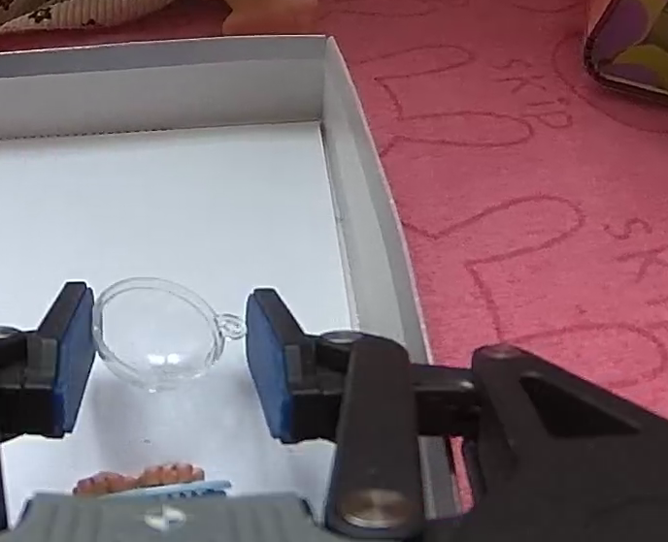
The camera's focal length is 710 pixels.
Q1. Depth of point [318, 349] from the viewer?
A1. 0.104 m

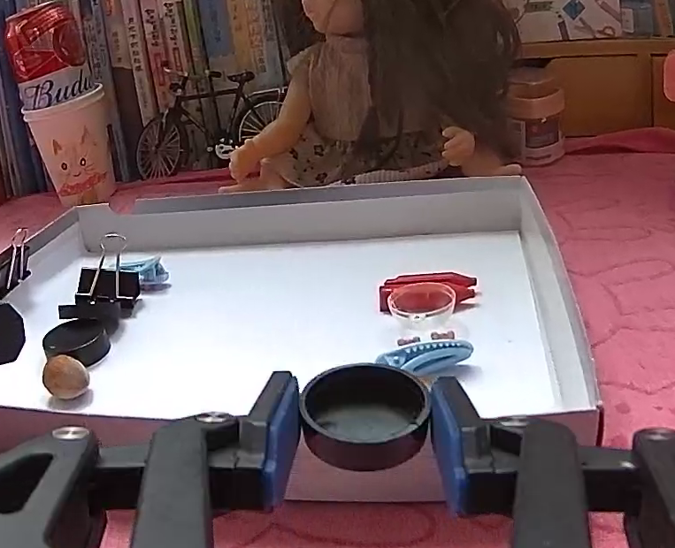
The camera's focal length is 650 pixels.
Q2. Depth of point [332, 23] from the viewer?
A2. 0.457 m

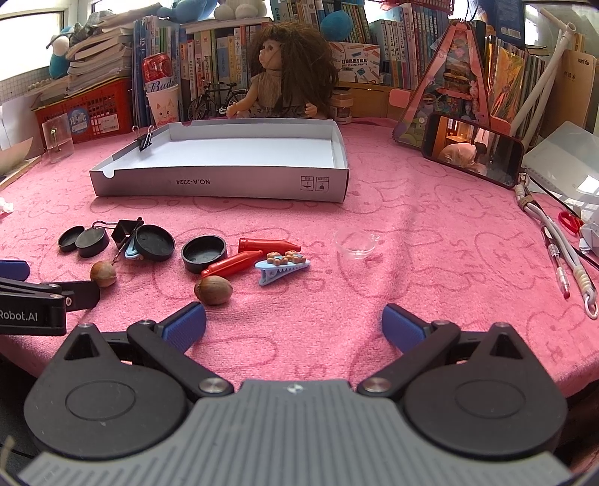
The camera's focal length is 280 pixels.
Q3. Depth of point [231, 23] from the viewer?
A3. 0.494 m

